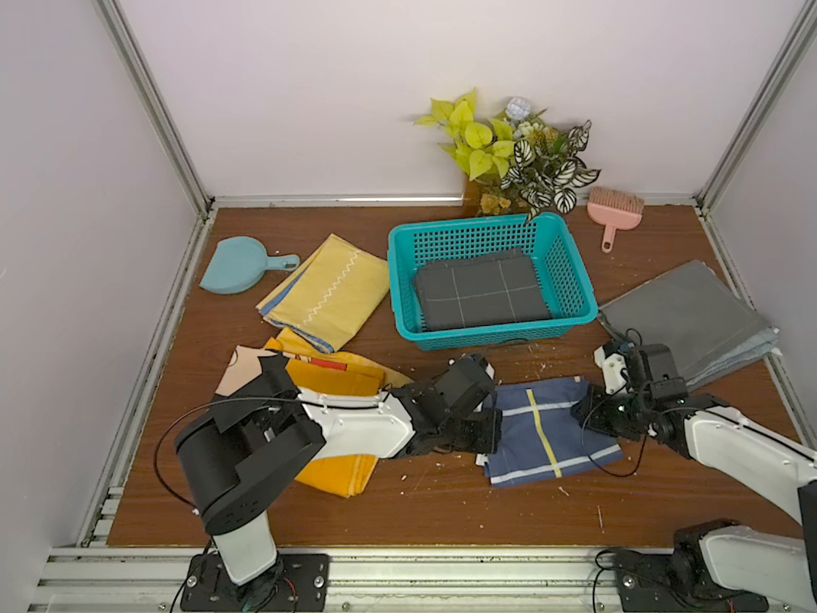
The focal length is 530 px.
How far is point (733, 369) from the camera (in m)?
0.954
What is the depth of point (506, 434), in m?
0.875
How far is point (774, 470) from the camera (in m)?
0.507
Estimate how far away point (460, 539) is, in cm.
79.2
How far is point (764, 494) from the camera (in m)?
0.528
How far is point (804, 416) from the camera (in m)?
0.954
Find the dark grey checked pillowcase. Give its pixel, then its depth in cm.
(500, 286), 106.7 cm
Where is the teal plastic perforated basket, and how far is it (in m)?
(517, 277), 1.075 m
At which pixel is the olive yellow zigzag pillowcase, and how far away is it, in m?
(323, 299), 1.050 m
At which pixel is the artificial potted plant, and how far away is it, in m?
(503, 179), 0.932 m
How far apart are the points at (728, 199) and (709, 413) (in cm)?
77.1
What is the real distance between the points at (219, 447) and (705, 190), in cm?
117.7
